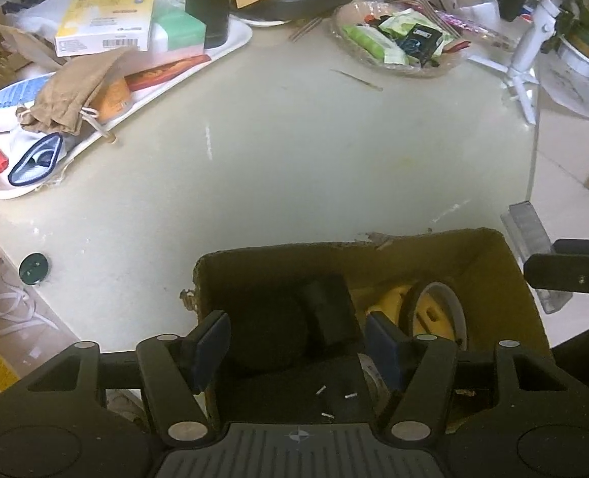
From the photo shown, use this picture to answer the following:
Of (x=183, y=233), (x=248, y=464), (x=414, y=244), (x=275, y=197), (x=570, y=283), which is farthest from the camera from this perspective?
(x=275, y=197)

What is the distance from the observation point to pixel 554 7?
42.8 cm

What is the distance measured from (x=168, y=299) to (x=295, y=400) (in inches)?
5.66

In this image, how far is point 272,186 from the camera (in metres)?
0.366

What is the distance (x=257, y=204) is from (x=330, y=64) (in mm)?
285

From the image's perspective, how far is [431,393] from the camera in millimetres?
72

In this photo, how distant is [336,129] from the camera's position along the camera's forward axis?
1.401 ft

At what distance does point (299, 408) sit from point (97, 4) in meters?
0.474

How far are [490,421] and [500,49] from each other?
2.706 feet

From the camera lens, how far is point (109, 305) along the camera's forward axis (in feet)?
0.902

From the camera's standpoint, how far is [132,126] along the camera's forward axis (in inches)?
15.10

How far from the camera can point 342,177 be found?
38.7 cm

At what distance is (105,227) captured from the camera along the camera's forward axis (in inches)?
12.32

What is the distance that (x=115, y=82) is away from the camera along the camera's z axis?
33.6 centimetres

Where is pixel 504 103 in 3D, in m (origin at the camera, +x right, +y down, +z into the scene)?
(0.356, -0.230, 0.541)

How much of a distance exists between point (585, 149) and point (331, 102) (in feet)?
4.048

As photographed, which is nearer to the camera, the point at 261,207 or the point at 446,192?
the point at 261,207

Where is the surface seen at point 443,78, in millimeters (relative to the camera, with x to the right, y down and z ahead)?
(242, -259, 539)

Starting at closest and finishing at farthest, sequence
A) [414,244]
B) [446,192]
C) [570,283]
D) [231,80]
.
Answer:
[570,283] < [414,244] < [446,192] < [231,80]

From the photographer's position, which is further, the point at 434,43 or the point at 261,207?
the point at 434,43

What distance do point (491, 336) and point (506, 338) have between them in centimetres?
1.7

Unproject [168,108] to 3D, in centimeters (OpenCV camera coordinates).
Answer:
(-14.8, -15.3, 40.9)

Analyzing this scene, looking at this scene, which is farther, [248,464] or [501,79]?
[501,79]
